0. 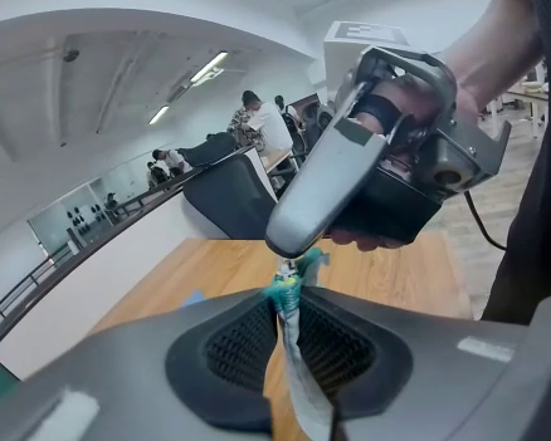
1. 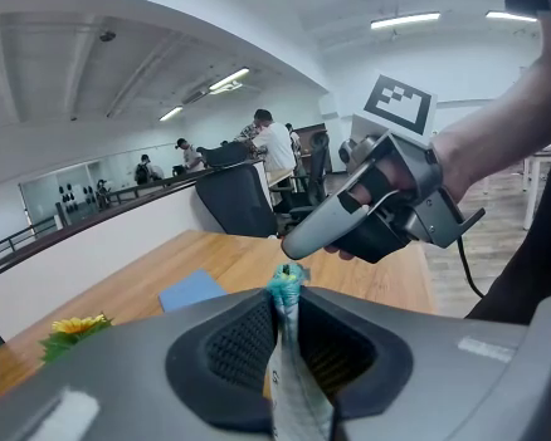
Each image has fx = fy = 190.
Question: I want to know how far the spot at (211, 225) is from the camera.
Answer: 108.3 centimetres.

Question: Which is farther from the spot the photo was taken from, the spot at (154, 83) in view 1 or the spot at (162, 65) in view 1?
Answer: The spot at (154, 83) in view 1.

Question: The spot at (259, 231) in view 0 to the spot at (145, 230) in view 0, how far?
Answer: 58.4 centimetres.

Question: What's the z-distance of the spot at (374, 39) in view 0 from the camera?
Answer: 9.1 centimetres.

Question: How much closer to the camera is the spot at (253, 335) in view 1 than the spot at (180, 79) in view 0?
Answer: 359.5 centimetres.

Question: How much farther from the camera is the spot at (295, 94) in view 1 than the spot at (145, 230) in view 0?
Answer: 336.9 centimetres.

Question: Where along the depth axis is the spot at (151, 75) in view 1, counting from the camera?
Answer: 304.2 centimetres.

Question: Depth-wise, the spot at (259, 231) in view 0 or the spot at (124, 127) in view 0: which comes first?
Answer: The spot at (259, 231) in view 0.

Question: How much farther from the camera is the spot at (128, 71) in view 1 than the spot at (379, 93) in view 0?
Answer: 245.6 centimetres.

